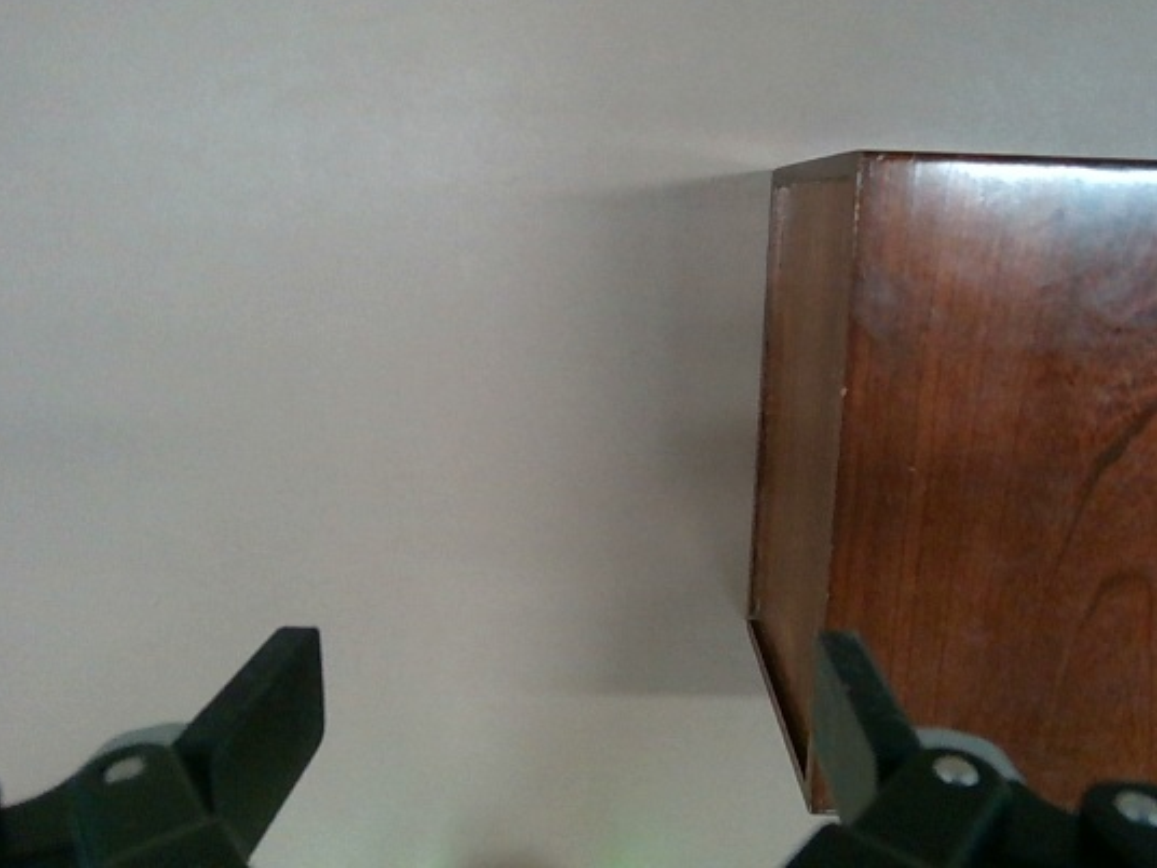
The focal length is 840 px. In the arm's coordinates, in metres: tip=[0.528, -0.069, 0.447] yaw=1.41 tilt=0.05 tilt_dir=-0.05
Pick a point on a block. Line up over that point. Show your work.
Block: pixel (1032, 437)
Spot straight below the gripper: (602, 357)
Gap right in the image ≈ 0.213 m
Gap up in the image ≈ -0.014 m
Image right, in the arm's axes = (cos(yaw), sin(yaw)) = (cos(1.41), sin(1.41)) = (0.160, 0.987)
Image up, in the arm's axes = (-sin(yaw), cos(yaw)) = (-0.987, 0.160)
Move = gap right × image right + gap up × image up = 0.213 × (0.160, 0.987) + (-0.014) × (-0.987, 0.160) = (0.048, 0.208) m
Target = tip + move = (0.528, -0.069) + (0.048, 0.208) = (0.576, 0.139) m
Distance to move = √(0.048² + 0.208²) = 0.213 m
Lined up to begin with (within 0.02 m)? 0.213 ≥ 0.02, so no
